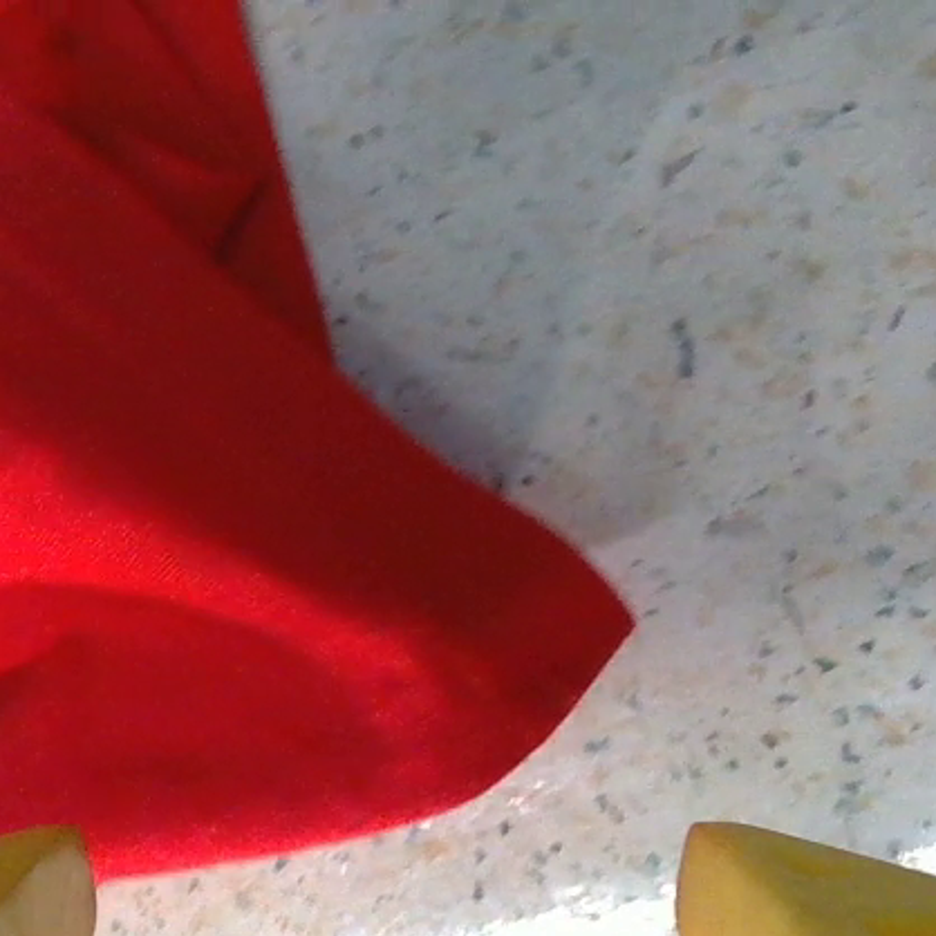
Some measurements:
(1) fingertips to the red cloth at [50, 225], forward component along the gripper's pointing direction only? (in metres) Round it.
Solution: 0.06 metres
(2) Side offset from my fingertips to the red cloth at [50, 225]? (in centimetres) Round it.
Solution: Left by 5 centimetres
